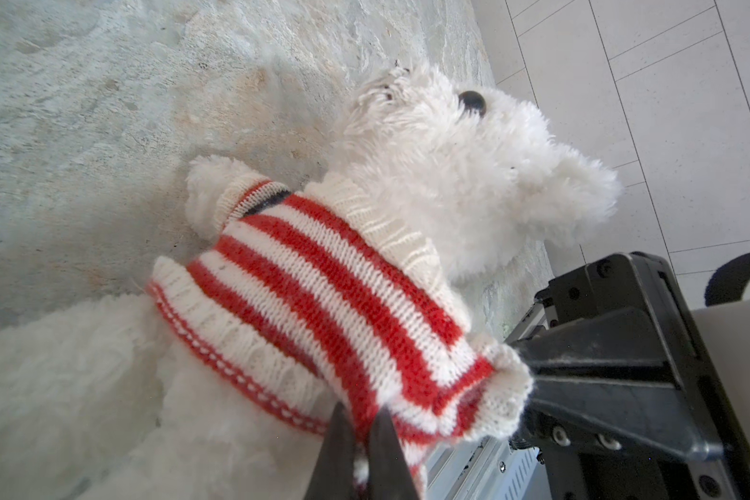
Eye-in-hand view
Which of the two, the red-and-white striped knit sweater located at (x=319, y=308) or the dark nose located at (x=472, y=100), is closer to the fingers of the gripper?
the red-and-white striped knit sweater
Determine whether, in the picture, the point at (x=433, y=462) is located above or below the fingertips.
below
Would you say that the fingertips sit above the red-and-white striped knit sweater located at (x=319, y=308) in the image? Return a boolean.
false
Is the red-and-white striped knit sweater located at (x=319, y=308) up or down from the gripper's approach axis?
up
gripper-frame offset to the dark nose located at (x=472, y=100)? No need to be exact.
right by 0.05 m; up by 0.07 m; forward by 0.09 m
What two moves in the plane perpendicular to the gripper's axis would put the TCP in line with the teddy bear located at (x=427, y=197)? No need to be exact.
right by 0.03 m; up by 0.04 m
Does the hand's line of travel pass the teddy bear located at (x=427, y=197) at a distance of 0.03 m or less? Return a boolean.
false
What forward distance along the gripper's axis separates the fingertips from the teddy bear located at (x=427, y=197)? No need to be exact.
approx. 0.07 m
